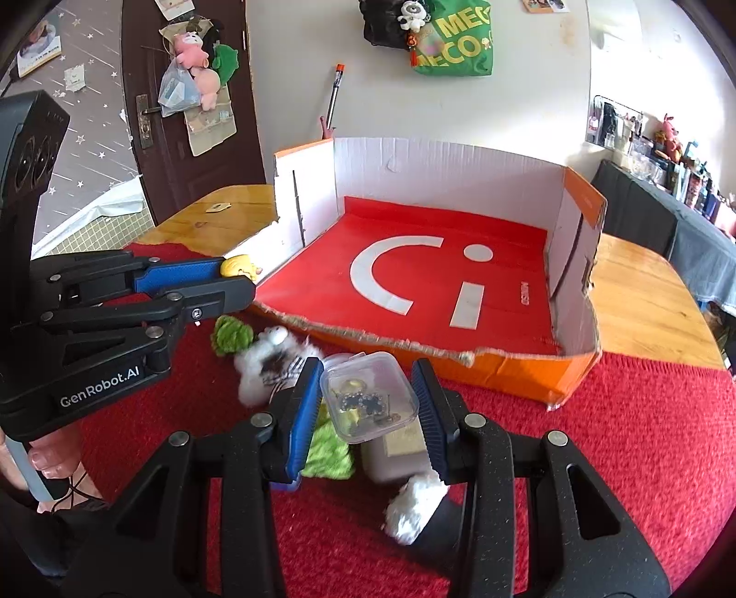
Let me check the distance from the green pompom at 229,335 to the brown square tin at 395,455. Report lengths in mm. approx. 137 mm
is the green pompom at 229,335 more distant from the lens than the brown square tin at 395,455 yes
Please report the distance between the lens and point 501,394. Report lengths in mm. approx. 161 mm
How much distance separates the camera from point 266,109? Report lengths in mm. approx. 1337 mm
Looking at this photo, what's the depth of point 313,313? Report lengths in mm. approx. 222 mm
